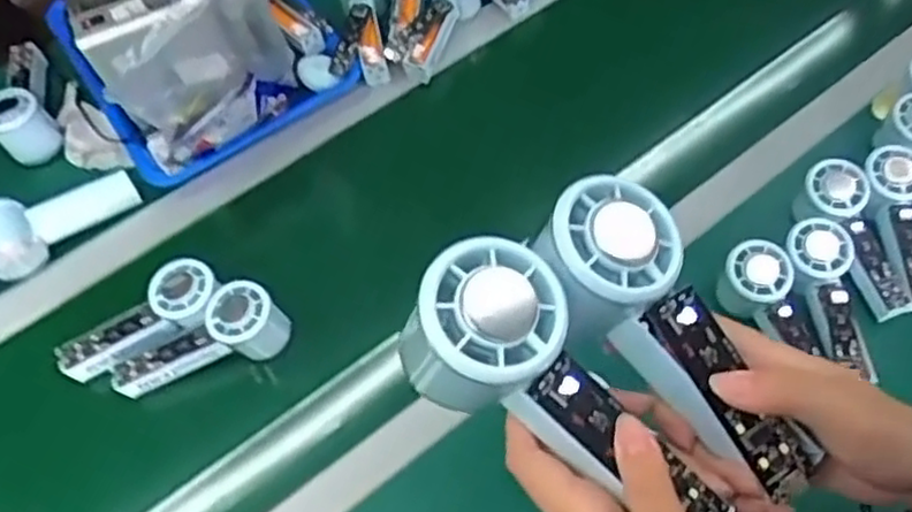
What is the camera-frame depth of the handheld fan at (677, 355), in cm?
32.8
